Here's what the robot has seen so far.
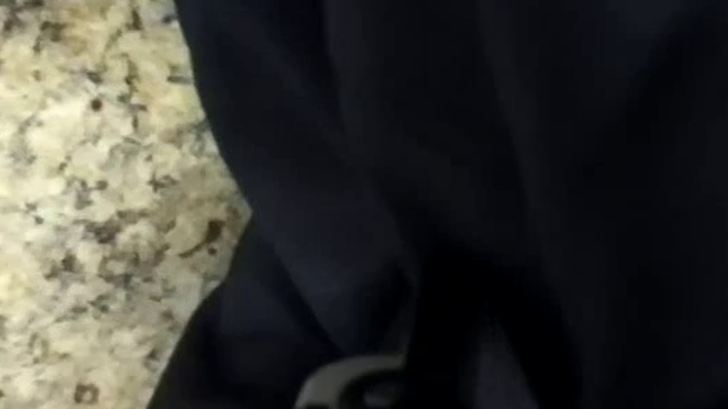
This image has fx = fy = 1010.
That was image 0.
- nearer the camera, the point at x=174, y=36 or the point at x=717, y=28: the point at x=717, y=28
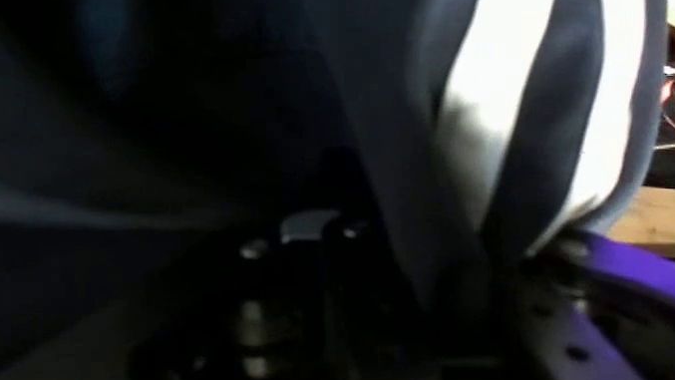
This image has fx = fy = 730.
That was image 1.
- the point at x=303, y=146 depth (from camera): 16.1 cm
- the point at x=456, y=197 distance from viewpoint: 11.3 cm
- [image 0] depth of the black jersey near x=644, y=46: 9.9 cm
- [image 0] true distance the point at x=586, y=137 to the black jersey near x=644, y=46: 1.3 cm
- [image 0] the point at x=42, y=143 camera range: 29.4 cm
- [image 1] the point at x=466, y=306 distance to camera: 11.4 cm
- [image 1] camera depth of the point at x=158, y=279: 11.1 cm
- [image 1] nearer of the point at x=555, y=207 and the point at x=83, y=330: the point at x=83, y=330
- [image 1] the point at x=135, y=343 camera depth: 9.6 cm
